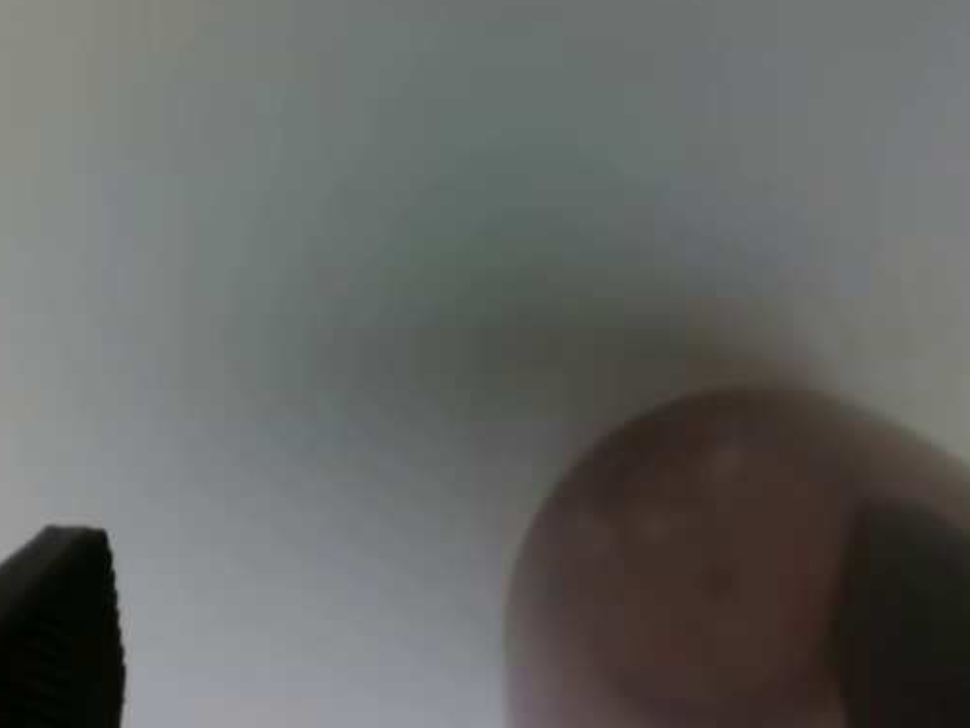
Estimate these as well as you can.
Input: What's the along-axis gap between the gripper tips and the cup at (688, 575) in cm? Return JSON.
Output: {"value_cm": 2.2}
Input: Could you tell me the side and height adjustment to line the gripper up with the cup at (688, 575) in cm? Return JSON. Count right and down as positive.
Output: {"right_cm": 2.8, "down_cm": 2.0}
